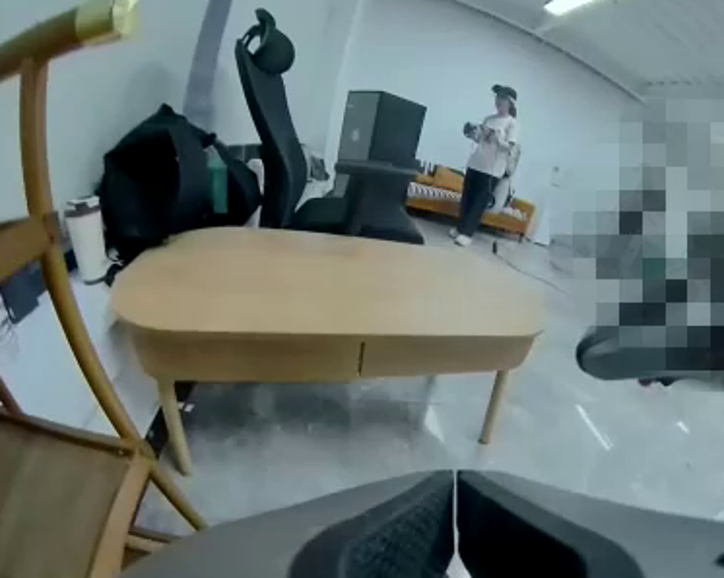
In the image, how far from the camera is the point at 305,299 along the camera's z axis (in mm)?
565

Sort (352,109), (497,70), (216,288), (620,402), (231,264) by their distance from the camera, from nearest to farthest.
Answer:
(216,288), (231,264), (620,402), (352,109), (497,70)

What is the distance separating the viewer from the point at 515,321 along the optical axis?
0.593 m

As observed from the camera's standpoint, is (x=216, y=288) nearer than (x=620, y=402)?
Yes

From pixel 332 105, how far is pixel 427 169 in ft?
4.964

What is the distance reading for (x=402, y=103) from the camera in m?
1.759

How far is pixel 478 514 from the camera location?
7.4 centimetres

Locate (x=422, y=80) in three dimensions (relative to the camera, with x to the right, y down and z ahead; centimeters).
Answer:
(56.1, -246.3, 305.3)

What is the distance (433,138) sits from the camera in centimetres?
334.3

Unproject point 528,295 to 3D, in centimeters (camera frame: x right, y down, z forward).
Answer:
(46.4, 1.2, 72.8)

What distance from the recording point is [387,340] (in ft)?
1.662

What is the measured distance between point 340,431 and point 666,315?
85.7 cm

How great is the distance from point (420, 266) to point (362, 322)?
333 mm

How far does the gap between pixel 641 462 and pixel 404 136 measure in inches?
88.18

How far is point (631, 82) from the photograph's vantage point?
2.609m

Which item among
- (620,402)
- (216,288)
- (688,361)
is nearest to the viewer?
(688,361)

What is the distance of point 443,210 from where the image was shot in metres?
3.442

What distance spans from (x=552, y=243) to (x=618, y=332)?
15.145ft

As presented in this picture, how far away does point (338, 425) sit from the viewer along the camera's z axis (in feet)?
2.753

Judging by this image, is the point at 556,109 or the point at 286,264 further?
the point at 556,109

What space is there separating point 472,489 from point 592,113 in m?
4.934

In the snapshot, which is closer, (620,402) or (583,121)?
(620,402)

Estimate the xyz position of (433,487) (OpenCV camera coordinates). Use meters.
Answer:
(0.021, 0.066, 0.082)
